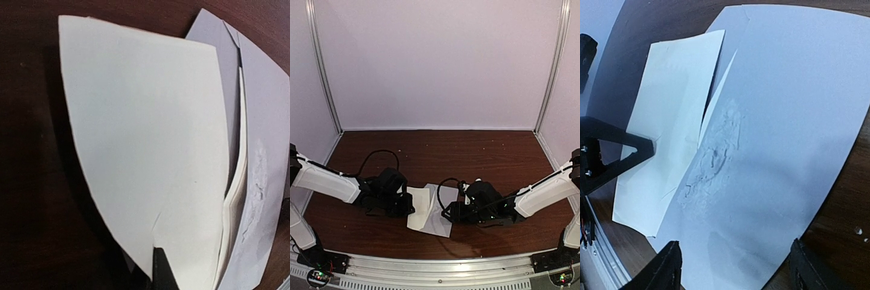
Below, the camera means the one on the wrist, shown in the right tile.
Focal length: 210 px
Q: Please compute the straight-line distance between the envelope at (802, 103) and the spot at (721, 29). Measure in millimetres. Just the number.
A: 98
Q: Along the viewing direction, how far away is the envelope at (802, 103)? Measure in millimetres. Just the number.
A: 101
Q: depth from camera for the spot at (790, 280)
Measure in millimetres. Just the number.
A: 90
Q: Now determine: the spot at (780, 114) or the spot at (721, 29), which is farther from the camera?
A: spot at (721, 29)
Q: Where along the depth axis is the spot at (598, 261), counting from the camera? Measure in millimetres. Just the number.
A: 314
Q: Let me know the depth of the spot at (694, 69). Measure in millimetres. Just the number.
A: 163
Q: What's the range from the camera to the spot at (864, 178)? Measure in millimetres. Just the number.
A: 77
